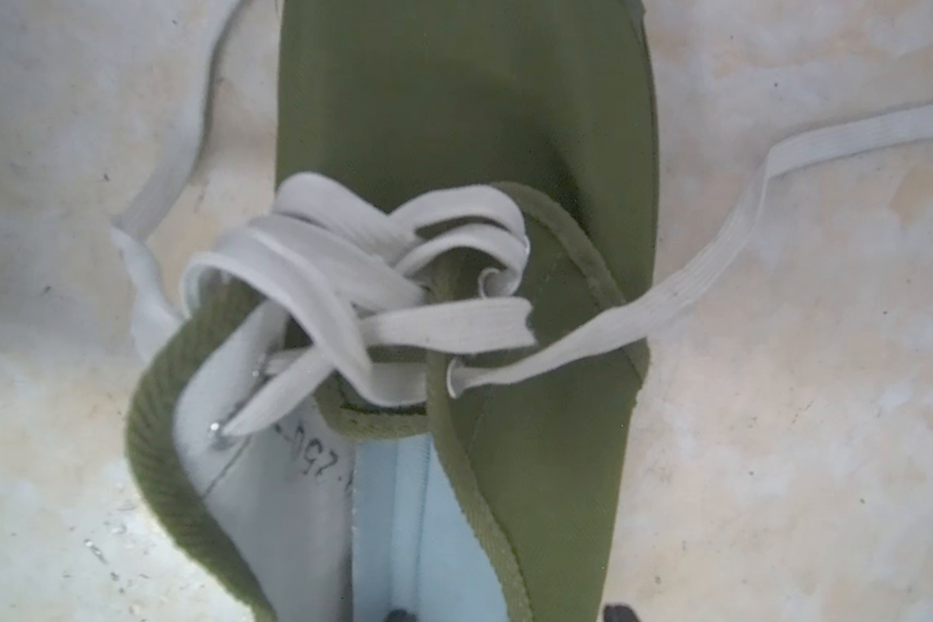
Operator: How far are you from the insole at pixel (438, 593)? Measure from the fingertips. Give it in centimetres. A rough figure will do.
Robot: Around 8 cm
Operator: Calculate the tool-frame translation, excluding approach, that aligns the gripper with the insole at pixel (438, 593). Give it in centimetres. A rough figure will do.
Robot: Left: 2 cm, down: 6 cm
